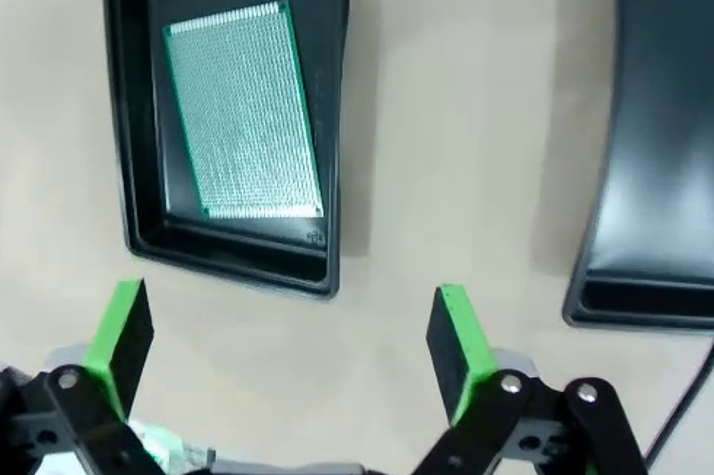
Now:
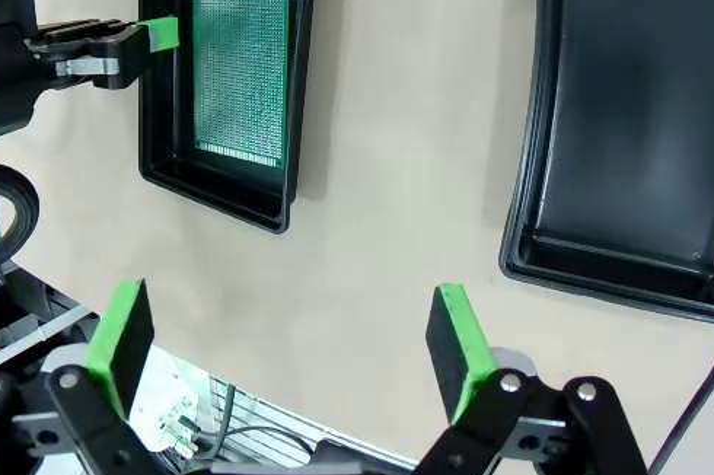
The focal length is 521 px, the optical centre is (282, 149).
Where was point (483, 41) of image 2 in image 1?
[534, 78]
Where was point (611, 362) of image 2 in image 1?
[653, 383]
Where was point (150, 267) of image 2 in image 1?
hidden
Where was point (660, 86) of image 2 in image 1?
[709, 117]
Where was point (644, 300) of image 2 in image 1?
[701, 327]
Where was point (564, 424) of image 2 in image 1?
on the gripper
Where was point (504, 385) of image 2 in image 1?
on the gripper
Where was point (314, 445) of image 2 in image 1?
out of view
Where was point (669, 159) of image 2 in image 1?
out of view
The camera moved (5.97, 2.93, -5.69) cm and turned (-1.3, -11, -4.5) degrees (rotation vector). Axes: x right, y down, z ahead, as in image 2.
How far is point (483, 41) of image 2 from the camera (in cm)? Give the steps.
Match in image 1: (534, 78)
Lens distortion: too large to triangulate
Estimated depth ≈ 26.0 cm
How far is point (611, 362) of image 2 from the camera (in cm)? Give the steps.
Match in image 1: (653, 383)
Lens distortion: too large to triangulate
Estimated depth ≈ 25.4 cm
